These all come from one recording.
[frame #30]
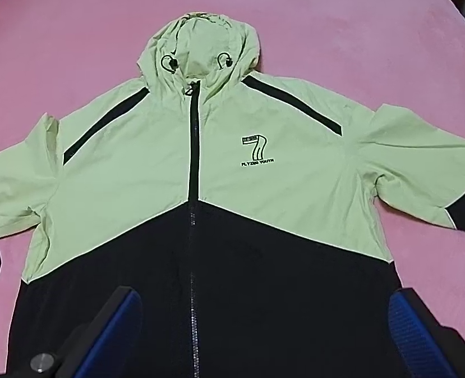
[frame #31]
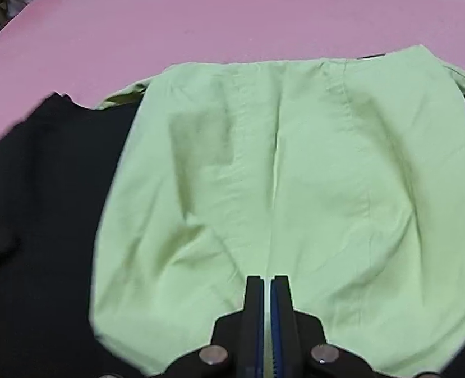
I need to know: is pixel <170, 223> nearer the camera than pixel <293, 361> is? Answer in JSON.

{"result": false}

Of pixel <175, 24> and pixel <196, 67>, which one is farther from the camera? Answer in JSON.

{"result": "pixel <175, 24>"}

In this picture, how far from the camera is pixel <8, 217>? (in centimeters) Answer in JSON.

{"result_cm": 23.7}

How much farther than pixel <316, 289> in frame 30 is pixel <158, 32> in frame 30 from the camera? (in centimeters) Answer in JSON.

{"result_cm": 29.1}

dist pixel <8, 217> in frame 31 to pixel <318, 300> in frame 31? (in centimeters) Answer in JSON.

{"result_cm": 24.1}

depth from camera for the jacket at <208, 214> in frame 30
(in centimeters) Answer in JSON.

{"result_cm": 48.6}

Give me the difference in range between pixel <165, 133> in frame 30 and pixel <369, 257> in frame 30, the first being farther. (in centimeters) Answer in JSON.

{"result_cm": 15.0}

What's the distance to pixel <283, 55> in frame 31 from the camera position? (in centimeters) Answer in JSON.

{"result_cm": 35.0}

